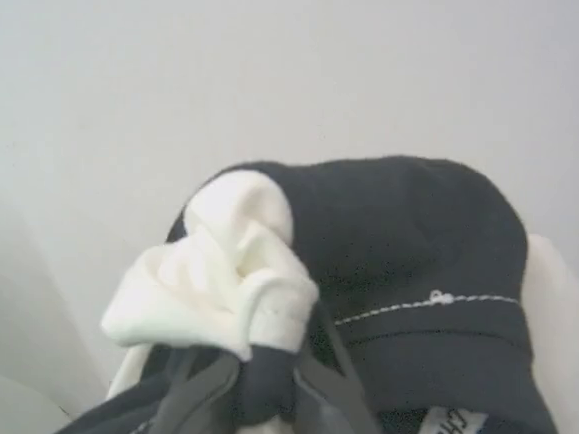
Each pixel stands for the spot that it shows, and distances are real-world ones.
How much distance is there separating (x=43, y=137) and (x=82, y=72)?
0.400 feet

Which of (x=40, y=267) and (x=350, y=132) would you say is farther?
(x=40, y=267)

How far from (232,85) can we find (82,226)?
1.059 ft

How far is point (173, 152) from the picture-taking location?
605mm

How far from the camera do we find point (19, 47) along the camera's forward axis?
63.0 centimetres

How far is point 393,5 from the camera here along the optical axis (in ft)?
1.522

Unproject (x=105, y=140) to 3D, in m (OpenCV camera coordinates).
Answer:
(-0.238, -0.097, 0.635)

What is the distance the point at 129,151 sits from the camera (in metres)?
0.628

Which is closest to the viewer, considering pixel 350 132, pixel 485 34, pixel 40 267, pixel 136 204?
pixel 485 34

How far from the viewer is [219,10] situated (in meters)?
0.525

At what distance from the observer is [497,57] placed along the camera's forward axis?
1.470 feet

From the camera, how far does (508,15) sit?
1.425ft

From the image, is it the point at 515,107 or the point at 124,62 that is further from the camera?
the point at 124,62

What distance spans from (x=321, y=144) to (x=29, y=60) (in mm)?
401

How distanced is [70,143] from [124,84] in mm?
128

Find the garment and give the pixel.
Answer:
(416, 265)

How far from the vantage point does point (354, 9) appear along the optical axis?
477 millimetres

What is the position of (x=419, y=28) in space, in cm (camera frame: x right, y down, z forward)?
(11.9, -17.4, 46.3)
